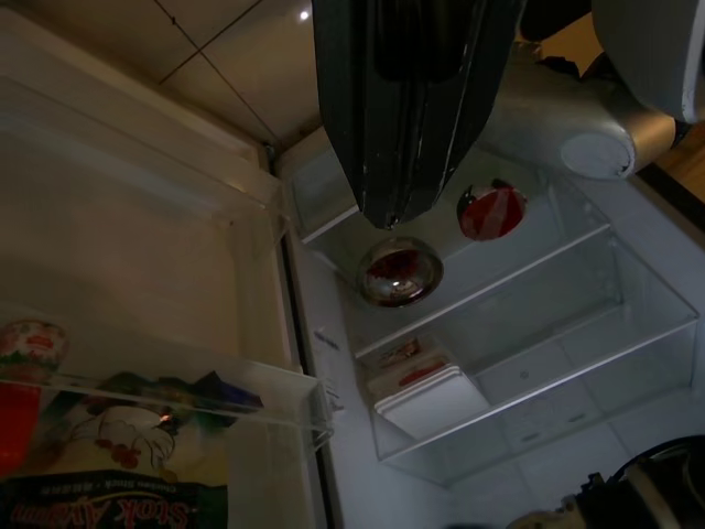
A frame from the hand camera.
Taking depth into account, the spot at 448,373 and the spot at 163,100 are 694 mm apart.
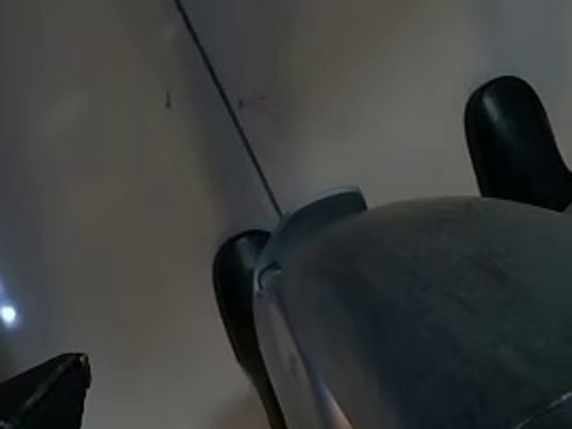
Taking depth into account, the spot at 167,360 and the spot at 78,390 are 530 mm apart.
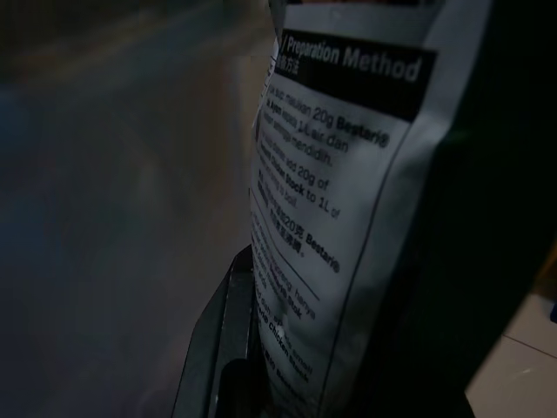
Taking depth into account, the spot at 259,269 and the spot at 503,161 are 43 mm apart.
